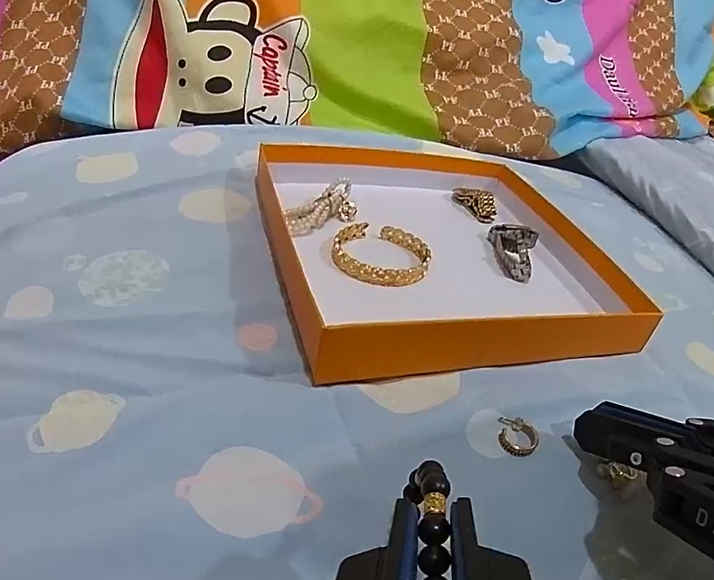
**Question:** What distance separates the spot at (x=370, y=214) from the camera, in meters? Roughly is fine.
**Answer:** ~0.35 m

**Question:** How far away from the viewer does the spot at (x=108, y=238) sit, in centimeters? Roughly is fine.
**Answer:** ~28 cm

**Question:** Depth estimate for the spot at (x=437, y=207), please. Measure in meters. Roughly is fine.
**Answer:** ~0.38 m

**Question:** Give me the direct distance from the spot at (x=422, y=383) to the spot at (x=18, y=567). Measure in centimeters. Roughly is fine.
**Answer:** ~19 cm

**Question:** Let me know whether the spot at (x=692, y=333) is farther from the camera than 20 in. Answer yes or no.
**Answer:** no

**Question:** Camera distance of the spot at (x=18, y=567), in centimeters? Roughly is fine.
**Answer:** ~13 cm

